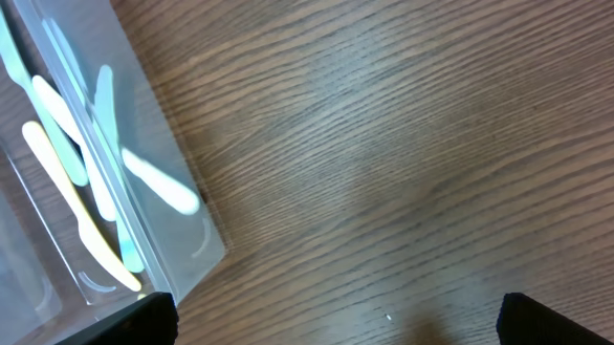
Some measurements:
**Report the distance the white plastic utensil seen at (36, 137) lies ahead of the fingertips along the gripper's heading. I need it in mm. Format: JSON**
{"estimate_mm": 212}

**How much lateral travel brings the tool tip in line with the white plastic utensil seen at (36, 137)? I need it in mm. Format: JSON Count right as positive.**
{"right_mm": -261}

